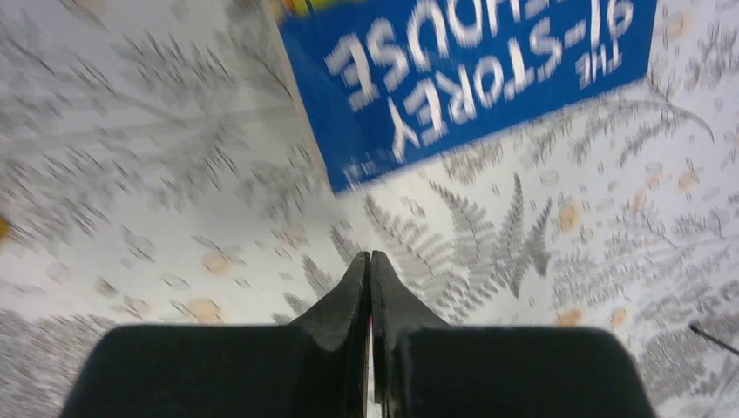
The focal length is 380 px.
depth from camera for point <691, 332>
In meters, please. -> ~0.290 m
depth from camera for point <658, 198>
In meters, please. -> ~0.211 m
depth from camera for point <445, 143>
In meters, please. -> ~0.123 m
depth from camera for point <393, 138>
In meters, please. -> ~0.117 m
depth from camera for point <241, 95>
In meters, please. -> ~0.128 m
depth from camera for point <118, 302>
In meters, please. -> ~0.149 m
Give me the direct distance from point <445, 32> to point <445, 143>. In meters, please. -> ~0.033 m
